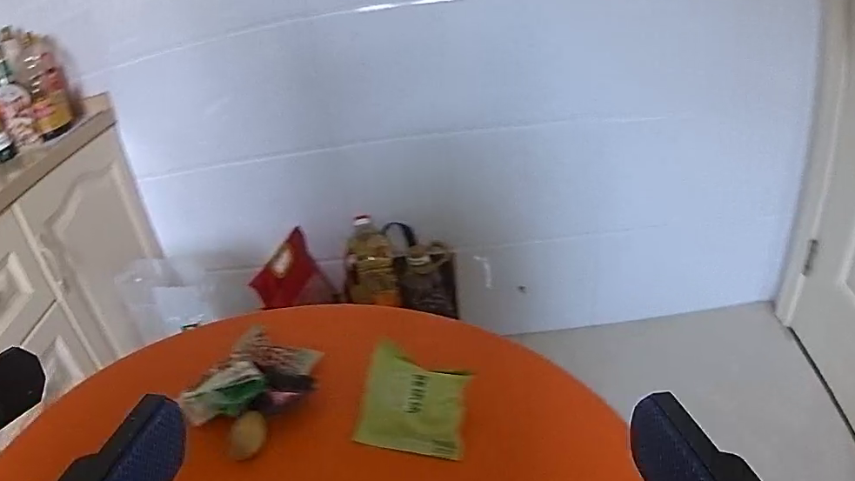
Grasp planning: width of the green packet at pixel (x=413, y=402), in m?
0.074m

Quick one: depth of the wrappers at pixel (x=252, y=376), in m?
0.403m

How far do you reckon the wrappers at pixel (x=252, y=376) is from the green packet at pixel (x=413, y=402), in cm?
13.1cm

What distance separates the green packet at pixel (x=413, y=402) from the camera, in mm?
367mm

